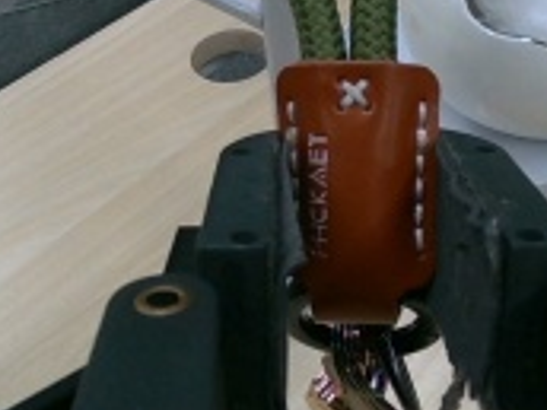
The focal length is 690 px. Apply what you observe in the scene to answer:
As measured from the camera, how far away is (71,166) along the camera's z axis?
36.5cm

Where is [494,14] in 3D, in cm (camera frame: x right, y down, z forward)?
(8.9, -7.6, 26.6)

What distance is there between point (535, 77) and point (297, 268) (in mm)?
216

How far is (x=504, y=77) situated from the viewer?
10.94 inches

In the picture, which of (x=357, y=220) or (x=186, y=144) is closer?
(x=357, y=220)

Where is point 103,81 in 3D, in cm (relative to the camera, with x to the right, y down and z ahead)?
(-10.0, -7.3, 40.4)

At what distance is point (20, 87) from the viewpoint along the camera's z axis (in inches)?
15.96

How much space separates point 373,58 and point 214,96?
307mm

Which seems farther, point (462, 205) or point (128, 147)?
point (128, 147)

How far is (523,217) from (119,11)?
5.107 feet

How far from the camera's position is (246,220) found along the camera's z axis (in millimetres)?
77

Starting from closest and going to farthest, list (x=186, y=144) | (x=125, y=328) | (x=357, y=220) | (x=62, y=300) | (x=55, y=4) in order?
(x=125, y=328) < (x=357, y=220) < (x=62, y=300) < (x=186, y=144) < (x=55, y=4)

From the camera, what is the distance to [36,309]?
1.028ft

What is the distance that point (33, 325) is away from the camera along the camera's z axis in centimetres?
30.9

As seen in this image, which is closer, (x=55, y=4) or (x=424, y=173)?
(x=424, y=173)

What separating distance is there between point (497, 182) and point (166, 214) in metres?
0.27

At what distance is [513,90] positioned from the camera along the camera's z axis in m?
0.28

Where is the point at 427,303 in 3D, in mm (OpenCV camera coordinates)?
(20, 13, 91)

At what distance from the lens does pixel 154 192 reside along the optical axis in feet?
1.14

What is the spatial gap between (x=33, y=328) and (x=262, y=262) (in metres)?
0.26

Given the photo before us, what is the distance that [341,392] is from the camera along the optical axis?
0.10 m

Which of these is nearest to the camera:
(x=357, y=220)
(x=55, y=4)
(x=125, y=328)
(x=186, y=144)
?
(x=125, y=328)
